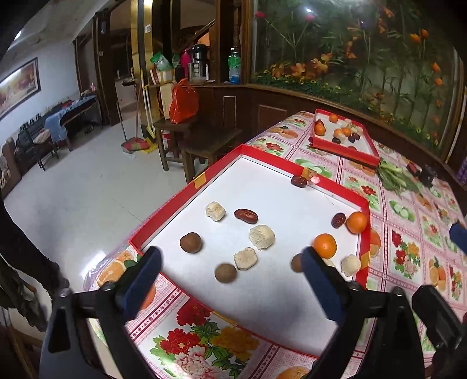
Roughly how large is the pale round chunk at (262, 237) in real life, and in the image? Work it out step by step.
Physical size ≈ 2.9 cm
Opposite edges: (254, 226), (269, 246)
Size in pixels = √((269 − 254)² + (246 − 226)²) = 25 px
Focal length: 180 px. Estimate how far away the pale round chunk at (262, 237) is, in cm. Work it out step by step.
Distance = focal length × physical size / size in pixels = 180 × 2.9 / 25 = 20.9 cm
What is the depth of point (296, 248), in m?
0.212
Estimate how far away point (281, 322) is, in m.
0.147
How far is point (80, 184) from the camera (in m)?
1.497
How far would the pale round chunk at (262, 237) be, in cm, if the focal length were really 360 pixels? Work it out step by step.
Distance = focal length × physical size / size in pixels = 360 × 2.9 / 25 = 41.8 cm
